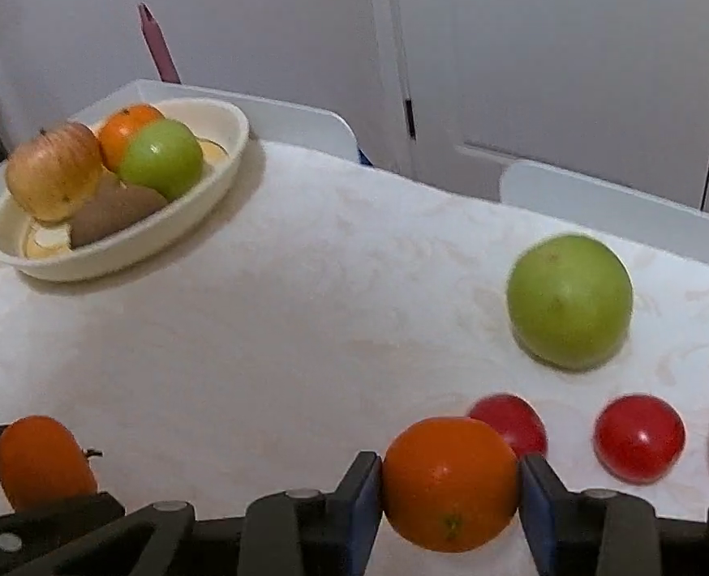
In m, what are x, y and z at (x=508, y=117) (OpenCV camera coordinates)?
(0.341, -0.395, 1.315)

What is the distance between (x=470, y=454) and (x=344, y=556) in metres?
0.04

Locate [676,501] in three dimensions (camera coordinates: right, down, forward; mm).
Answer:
(112, 76, 182)

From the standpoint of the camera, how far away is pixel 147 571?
70mm

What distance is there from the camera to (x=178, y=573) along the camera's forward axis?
76 millimetres

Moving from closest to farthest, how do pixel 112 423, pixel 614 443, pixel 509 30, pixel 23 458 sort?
pixel 23 458 < pixel 614 443 < pixel 112 423 < pixel 509 30

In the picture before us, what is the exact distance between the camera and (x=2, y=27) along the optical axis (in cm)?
75.3

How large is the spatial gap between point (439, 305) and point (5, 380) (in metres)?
0.24

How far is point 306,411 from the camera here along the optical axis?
0.25 metres

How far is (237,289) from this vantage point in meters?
0.32

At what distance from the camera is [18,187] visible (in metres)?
0.37

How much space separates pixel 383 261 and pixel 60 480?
0.20m

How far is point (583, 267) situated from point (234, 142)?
0.877 feet

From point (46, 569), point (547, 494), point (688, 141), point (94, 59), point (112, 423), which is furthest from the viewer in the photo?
point (688, 141)

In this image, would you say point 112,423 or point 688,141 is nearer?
point 112,423

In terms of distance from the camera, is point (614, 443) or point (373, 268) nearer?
point (614, 443)

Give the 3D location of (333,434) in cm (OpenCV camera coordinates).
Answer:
(-0.9, 5.8, 23.6)

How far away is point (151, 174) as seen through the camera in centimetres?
35.8

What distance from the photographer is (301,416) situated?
246 millimetres

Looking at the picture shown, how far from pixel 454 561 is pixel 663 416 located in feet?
0.29

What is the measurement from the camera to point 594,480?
19.7 cm

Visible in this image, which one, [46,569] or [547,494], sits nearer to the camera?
[46,569]

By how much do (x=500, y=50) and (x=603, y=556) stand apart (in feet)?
4.27
